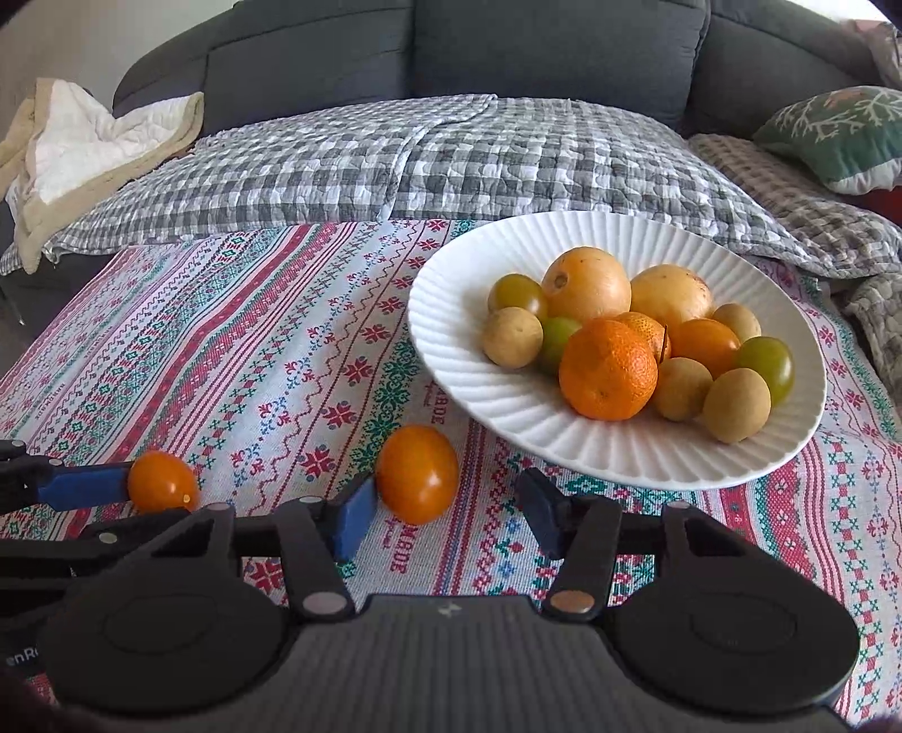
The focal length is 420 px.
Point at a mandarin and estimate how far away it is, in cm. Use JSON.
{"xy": [609, 370], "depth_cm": 13.8}
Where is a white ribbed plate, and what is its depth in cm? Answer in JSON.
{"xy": [467, 394], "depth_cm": 14.7}
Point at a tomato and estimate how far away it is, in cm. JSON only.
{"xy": [164, 480], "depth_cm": 13.9}
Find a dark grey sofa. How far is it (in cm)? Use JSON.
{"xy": [507, 51], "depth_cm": 60.2}
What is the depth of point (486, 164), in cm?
32.4
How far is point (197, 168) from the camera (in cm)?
41.3
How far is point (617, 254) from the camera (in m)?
0.24
